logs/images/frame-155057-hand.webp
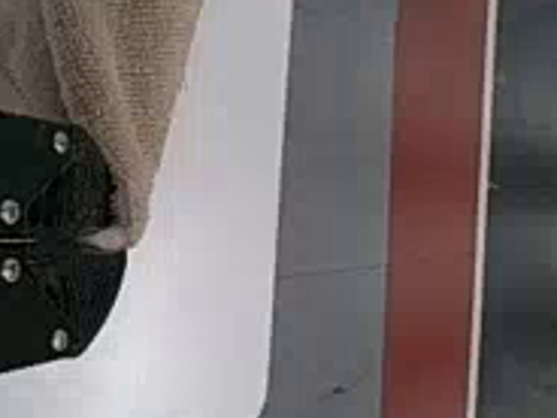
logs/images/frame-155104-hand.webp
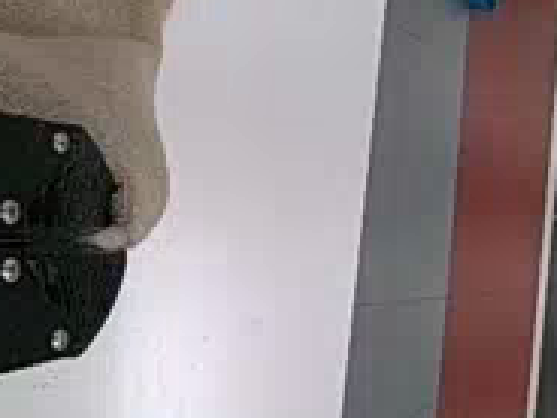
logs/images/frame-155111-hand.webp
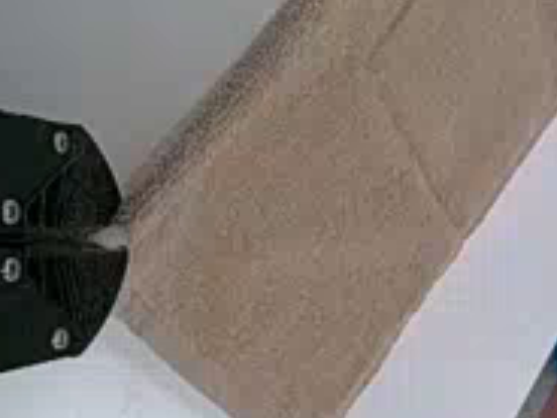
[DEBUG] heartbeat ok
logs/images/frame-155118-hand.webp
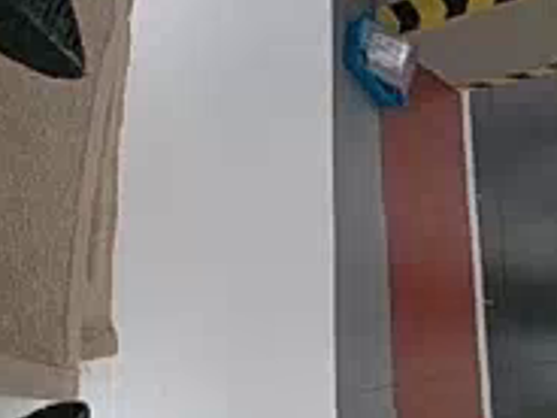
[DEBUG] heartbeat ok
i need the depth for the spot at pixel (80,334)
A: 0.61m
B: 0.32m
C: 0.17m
B: 0.32m
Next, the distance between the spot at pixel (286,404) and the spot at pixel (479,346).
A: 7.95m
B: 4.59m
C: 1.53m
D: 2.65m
D: 2.65m
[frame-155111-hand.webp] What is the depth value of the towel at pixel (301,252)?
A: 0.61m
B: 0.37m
B: 0.37m
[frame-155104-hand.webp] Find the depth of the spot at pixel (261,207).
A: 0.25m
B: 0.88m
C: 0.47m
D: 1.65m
C: 0.47m
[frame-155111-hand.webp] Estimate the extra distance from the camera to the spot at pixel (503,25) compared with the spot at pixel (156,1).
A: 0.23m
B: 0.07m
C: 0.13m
C: 0.13m
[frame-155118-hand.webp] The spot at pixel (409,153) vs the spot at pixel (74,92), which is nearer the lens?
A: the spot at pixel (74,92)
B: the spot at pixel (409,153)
A: the spot at pixel (74,92)
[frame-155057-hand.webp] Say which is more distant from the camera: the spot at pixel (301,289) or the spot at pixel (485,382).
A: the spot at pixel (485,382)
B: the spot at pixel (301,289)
A: the spot at pixel (485,382)
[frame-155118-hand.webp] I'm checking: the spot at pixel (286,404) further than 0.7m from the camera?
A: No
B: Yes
A: No
